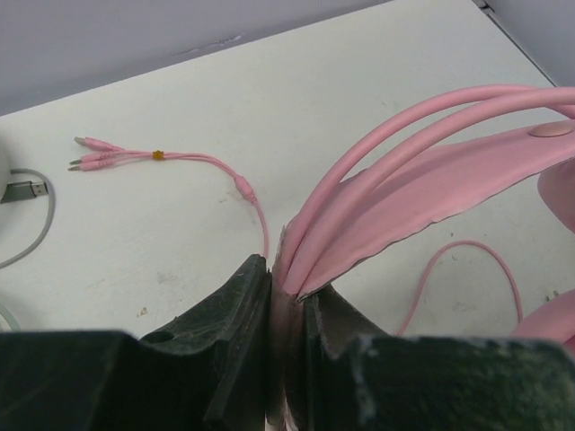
[request] Next: the spot at (167, 30) or the spot at (419, 217), which is closer to the camera?
[reply] spot at (419, 217)
[request] Depth reading at the spot at (152, 109)? Use mm. A rough figure will do.
[reply] 476
[request] At what distance from the camera does the spot at (119, 178) appear? Use mm. A rough figure will do.
[reply] 433
